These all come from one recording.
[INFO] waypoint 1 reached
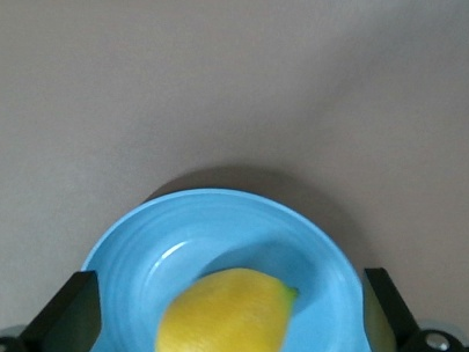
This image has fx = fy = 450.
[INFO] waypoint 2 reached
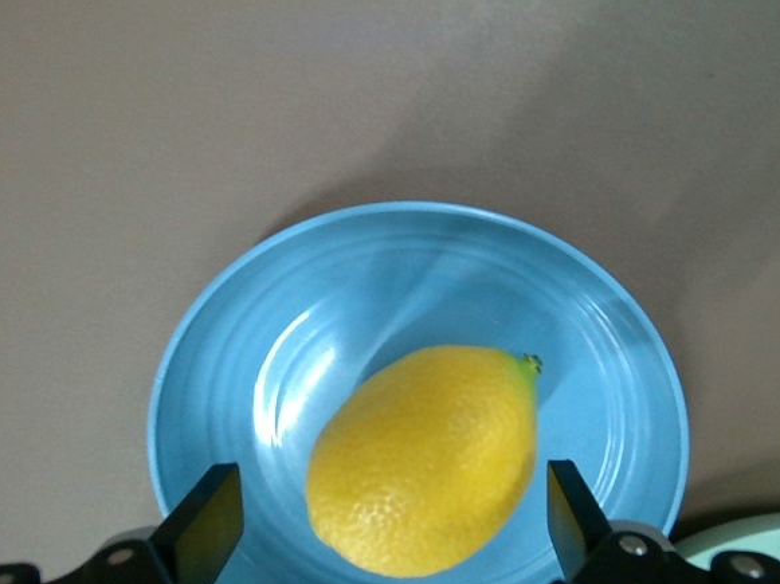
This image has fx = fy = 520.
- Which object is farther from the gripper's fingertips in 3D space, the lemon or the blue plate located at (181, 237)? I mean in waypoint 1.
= blue plate
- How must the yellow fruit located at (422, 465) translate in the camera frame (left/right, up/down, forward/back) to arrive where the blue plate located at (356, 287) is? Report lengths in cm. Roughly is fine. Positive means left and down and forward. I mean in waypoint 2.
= (+2, -5, +3)
